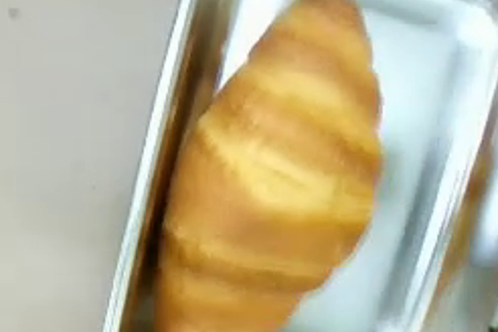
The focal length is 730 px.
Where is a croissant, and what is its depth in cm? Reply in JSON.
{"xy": [280, 162], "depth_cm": 22.5}
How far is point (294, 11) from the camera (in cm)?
23.8
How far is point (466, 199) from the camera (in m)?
0.268
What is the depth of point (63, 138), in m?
0.268
